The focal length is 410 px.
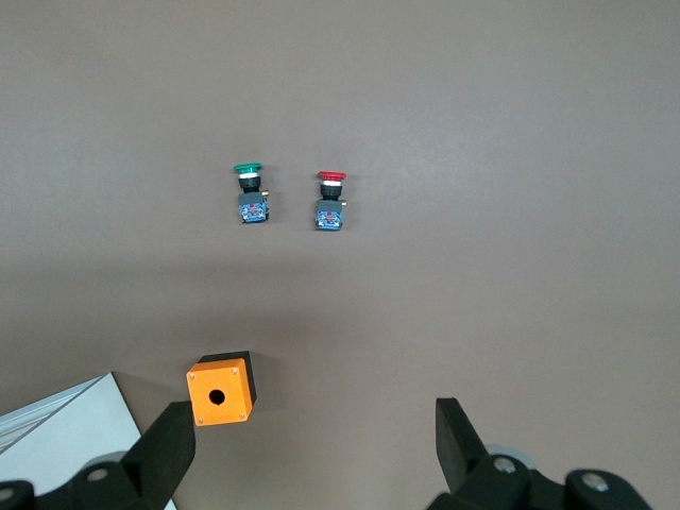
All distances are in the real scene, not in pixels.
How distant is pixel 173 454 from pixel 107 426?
1.742 feet

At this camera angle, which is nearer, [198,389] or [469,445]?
[469,445]

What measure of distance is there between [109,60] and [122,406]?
49.4cm

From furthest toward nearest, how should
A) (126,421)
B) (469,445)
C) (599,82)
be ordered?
(126,421), (599,82), (469,445)

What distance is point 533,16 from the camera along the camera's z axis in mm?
537

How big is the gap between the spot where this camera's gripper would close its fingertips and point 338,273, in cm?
42.9

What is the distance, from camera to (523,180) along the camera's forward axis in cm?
56.8

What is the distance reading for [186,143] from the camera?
569 mm

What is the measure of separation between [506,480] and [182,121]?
0.586 metres

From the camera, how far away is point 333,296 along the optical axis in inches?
23.45

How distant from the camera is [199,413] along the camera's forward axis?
55.6 centimetres

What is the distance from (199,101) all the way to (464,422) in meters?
0.559

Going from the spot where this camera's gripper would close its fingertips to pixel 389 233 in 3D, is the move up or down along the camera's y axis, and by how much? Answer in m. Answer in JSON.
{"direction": "up", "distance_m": 0.093}

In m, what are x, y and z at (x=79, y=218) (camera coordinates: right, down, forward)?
(-0.378, -0.055, 0.585)

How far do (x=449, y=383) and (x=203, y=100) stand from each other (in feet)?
1.758

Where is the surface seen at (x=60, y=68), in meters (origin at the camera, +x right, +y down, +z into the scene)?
(-0.386, -0.257, 0.557)

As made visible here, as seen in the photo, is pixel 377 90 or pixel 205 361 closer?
pixel 377 90

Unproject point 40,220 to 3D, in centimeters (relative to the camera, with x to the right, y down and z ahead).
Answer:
(-43.4, -5.2, 58.6)

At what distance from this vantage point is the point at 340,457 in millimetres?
631

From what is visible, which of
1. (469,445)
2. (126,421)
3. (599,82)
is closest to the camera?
(469,445)

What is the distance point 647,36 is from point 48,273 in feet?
2.930

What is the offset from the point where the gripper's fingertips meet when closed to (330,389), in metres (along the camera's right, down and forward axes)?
(-0.006, 0.139, 0.451)

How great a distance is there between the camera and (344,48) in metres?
0.547

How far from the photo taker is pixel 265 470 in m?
0.636

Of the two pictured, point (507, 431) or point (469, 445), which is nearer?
point (469, 445)

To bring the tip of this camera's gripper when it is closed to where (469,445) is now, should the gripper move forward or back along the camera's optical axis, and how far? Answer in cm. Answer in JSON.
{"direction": "back", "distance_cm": 4.8}

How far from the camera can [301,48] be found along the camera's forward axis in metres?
0.548
